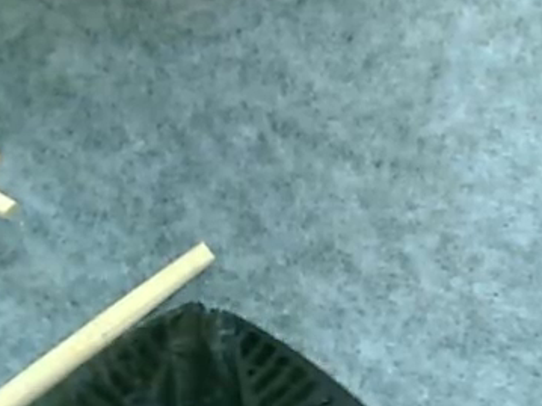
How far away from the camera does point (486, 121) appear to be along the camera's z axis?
0.492ft

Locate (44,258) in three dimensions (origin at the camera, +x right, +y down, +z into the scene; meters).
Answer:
(-0.047, 0.011, 0.139)

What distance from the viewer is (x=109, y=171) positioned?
143mm

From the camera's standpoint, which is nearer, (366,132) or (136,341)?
(136,341)

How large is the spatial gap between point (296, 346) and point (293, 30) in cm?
6.8

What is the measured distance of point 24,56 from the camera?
0.145 metres

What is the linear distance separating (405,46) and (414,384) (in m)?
0.073

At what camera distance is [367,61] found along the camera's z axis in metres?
0.150

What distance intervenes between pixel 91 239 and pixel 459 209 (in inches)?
3.07

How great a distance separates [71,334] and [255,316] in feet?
0.123

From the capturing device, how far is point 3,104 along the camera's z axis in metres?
0.143

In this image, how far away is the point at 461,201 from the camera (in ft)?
0.481

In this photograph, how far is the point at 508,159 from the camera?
14.9cm

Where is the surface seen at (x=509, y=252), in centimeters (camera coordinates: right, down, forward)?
(5.0, 1.1, 14.6)

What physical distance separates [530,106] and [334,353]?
0.226ft

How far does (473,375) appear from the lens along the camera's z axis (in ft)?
0.463

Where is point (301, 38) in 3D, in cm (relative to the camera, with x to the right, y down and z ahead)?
(0.7, -3.6, 15.0)

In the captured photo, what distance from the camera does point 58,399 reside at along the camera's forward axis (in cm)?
9.8

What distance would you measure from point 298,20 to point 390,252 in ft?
0.180

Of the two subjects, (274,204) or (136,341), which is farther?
(274,204)
